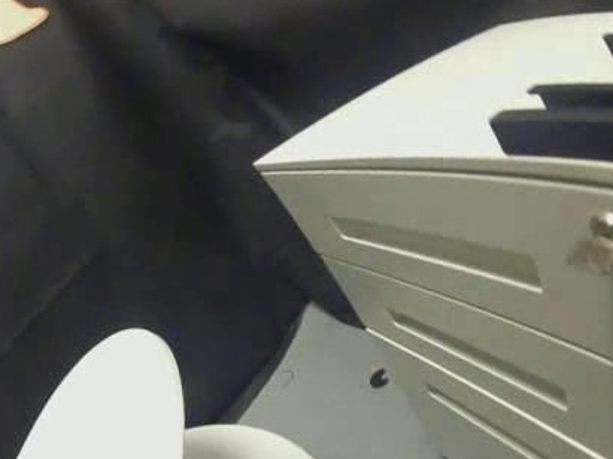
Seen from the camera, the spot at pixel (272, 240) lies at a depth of 130 centimeters.
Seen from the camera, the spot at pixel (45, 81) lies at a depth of 94 centimeters.
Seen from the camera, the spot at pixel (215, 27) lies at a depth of 100 centimeters.
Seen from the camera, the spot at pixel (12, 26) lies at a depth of 90 centimeters.
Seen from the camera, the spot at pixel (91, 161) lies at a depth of 99 centimeters.
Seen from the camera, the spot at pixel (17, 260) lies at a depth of 85 centimeters.
